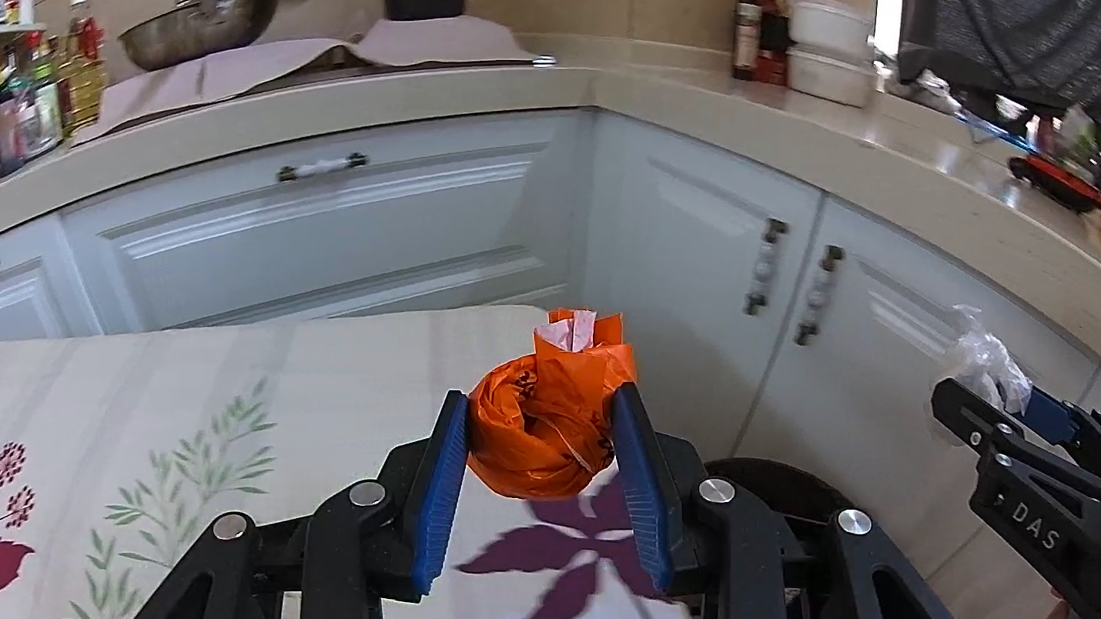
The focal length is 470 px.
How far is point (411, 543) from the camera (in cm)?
6.6
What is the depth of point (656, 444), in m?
0.089
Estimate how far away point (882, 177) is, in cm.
32.2
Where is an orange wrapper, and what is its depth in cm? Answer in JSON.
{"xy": [540, 413], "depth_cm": 11.5}
